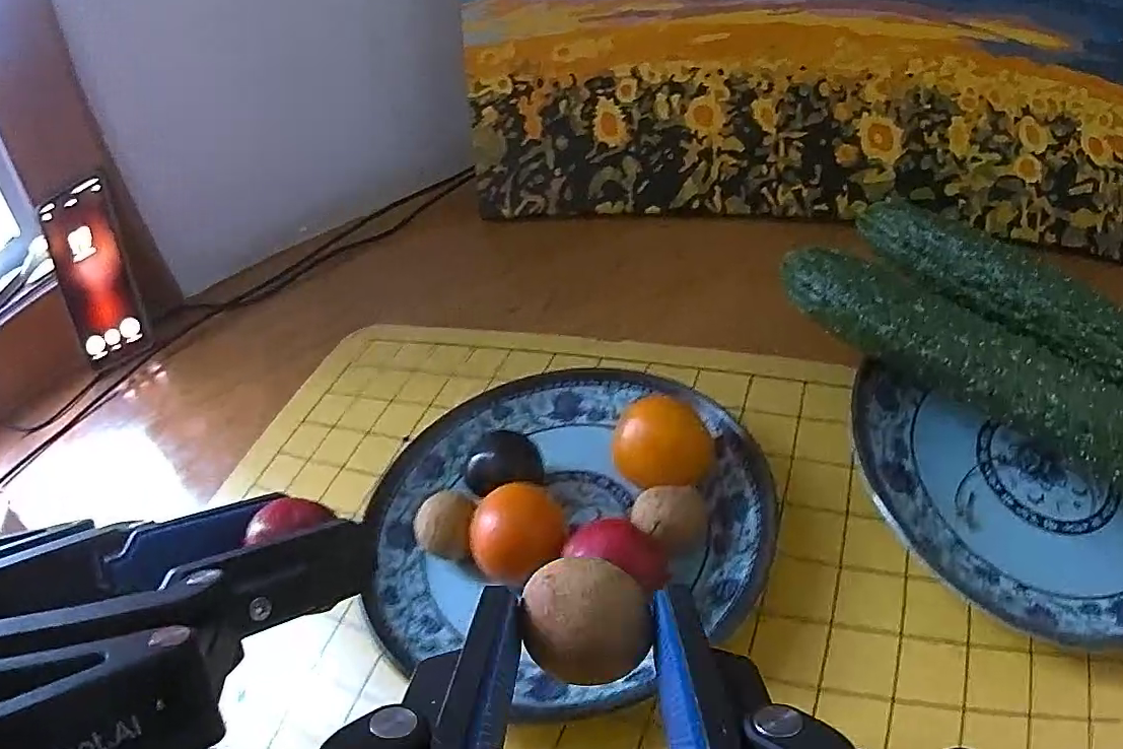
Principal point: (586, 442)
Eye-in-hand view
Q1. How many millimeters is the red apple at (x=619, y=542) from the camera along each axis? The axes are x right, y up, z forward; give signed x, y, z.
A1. (8, -28, 177)

